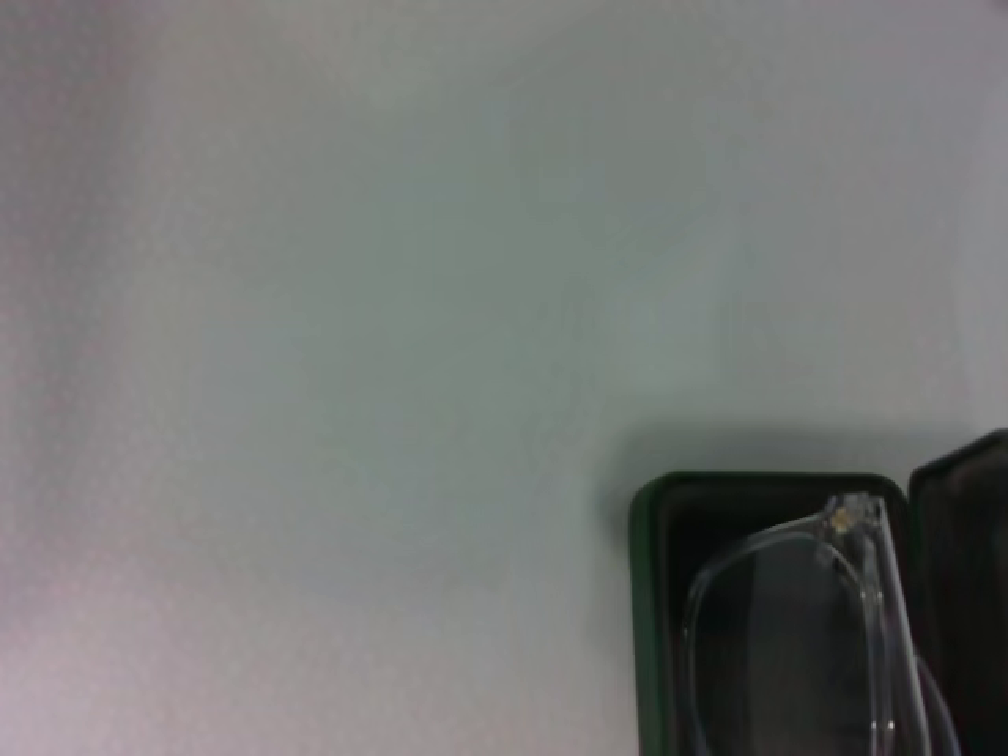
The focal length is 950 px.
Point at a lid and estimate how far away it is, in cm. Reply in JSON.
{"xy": [956, 578], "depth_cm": 20.4}
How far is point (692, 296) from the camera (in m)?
0.246
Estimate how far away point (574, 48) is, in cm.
25.4
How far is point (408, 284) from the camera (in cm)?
22.9
